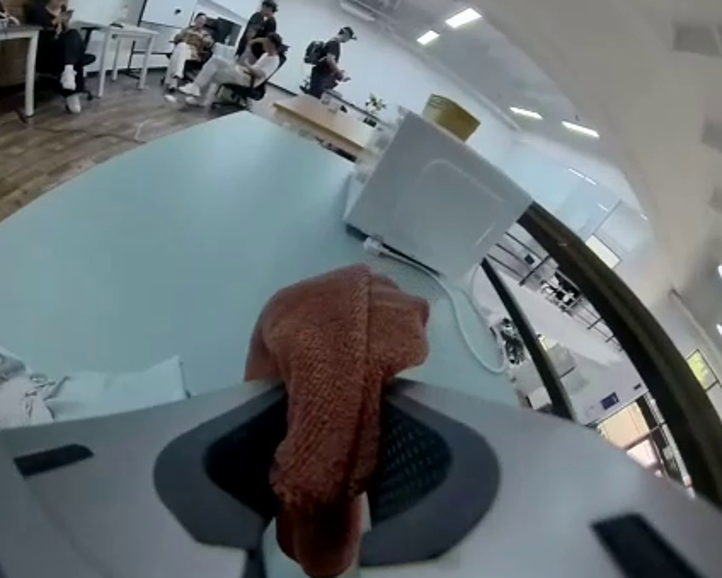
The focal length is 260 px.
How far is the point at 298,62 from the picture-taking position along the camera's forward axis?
14.332ft

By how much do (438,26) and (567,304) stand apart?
585.8 centimetres

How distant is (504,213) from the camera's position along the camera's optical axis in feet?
1.518

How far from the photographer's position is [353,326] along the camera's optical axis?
8.9 centimetres

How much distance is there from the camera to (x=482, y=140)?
17.185 feet

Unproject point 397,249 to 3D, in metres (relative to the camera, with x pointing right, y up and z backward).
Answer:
(0.077, 0.080, -0.529)

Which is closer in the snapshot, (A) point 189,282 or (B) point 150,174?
(A) point 189,282

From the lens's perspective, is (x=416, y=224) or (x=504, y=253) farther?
(x=504, y=253)

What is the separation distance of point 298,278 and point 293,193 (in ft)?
0.799

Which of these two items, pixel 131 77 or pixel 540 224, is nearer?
pixel 540 224

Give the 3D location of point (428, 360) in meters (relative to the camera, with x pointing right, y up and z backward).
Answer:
(0.101, -0.107, -0.384)

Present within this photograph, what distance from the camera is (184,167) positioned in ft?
1.201

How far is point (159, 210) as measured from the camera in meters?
0.282

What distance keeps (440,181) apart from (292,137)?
585 millimetres

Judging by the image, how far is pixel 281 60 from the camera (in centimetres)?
256.4

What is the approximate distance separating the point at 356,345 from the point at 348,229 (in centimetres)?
45.8

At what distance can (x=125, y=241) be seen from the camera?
0.745 feet

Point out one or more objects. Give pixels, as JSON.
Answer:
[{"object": "cloth", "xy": [336, 384]}]
